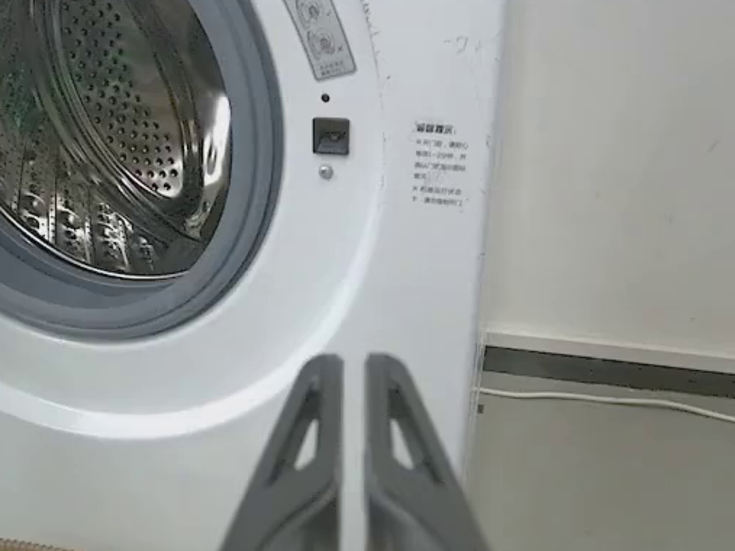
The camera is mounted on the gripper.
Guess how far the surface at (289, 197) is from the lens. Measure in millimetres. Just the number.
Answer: 458
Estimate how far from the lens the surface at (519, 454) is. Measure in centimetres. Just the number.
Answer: 91
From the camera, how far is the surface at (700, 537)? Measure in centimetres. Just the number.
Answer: 78
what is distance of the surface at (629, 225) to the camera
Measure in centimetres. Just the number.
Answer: 94
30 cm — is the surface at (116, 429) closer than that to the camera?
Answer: No.
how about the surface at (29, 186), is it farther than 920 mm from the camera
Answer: No.
